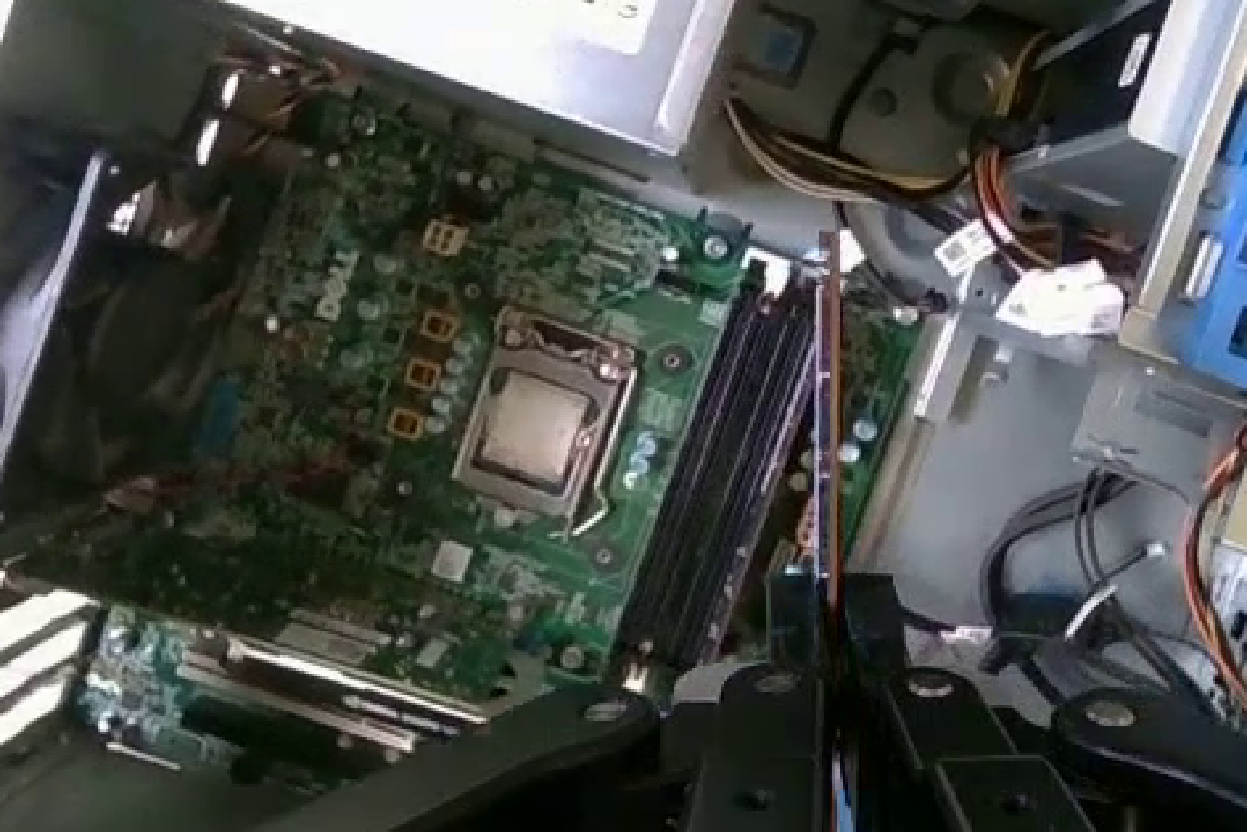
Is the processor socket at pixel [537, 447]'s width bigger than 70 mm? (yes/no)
No

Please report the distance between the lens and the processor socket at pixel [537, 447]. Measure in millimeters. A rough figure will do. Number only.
370

